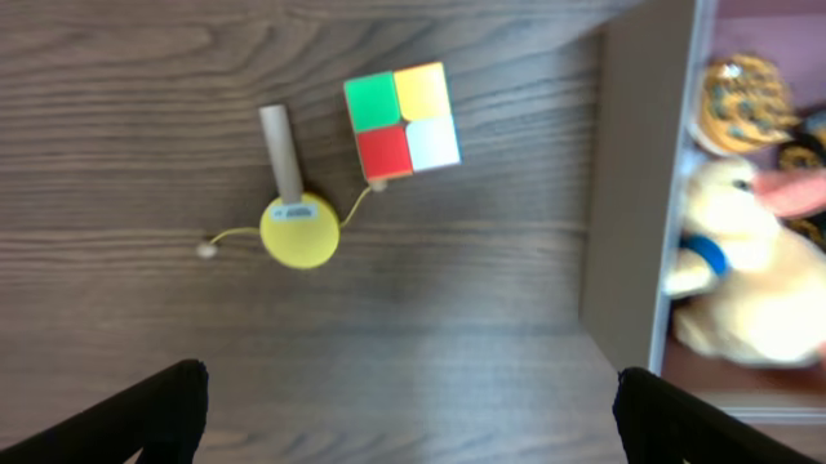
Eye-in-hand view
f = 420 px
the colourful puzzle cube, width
0.049m or so.
